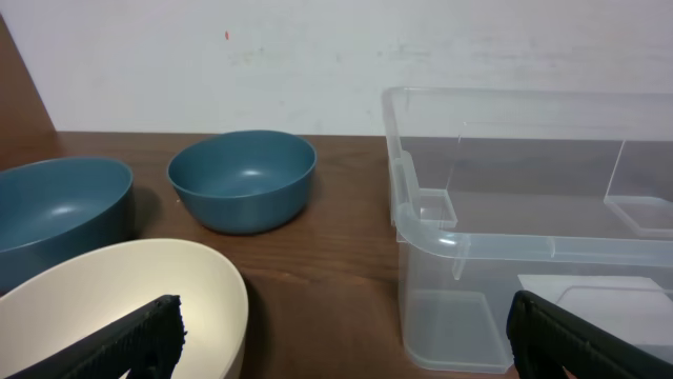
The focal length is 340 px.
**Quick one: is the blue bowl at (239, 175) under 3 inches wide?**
No

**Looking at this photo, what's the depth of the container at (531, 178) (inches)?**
Around 16.7 inches

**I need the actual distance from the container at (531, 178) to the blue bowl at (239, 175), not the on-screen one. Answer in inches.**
Around 15.0 inches

